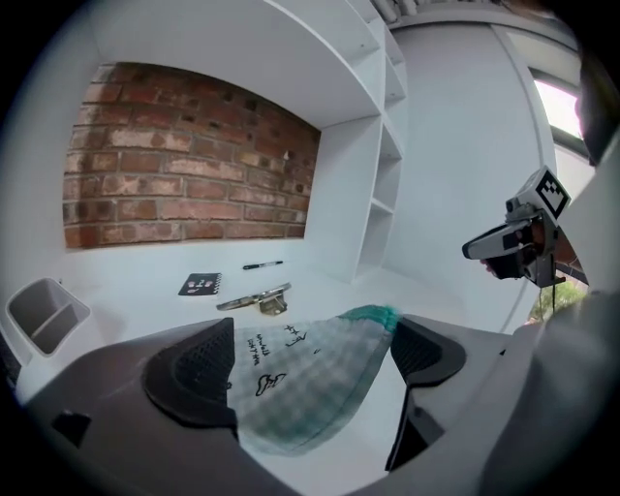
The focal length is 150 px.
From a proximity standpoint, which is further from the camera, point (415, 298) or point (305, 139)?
point (305, 139)

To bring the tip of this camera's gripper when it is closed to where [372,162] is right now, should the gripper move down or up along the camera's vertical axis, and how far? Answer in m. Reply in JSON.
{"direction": "up", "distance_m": 0.282}

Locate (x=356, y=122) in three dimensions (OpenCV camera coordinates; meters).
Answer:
(0.130, -0.381, 0.360)

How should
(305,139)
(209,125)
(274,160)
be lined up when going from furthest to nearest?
(305,139) → (274,160) → (209,125)

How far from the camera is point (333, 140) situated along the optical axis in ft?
1.389

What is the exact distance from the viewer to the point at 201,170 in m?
0.311

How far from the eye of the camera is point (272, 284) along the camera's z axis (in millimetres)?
347

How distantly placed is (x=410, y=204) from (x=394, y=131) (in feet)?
0.985

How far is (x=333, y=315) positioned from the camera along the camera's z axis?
272 mm

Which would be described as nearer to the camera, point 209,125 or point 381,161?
point 209,125

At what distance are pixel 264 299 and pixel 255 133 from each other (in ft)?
1.590

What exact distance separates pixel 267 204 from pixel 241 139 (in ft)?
0.761

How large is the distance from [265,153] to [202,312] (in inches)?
18.96

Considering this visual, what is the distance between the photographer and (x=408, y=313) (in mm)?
303

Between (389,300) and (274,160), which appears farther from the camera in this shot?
(274,160)

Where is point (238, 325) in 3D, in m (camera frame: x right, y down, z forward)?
(-0.120, 0.124, 0.202)

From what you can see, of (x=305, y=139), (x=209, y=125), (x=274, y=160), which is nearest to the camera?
(x=209, y=125)

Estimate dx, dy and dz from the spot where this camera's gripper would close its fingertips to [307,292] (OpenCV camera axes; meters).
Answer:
(-0.024, 0.054, 0.232)

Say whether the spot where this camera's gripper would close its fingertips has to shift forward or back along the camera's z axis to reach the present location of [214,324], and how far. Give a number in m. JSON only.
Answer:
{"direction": "back", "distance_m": 0.035}

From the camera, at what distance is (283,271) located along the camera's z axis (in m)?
0.430

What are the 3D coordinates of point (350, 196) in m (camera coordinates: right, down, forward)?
(0.103, -0.147, 0.406)

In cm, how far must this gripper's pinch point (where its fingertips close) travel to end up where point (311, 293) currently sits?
24.0

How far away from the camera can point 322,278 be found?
16.93 inches

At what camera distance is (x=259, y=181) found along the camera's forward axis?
17.60 inches

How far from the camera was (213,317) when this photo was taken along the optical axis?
20.1 centimetres

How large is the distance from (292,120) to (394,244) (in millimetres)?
656

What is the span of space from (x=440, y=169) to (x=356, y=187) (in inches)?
17.64
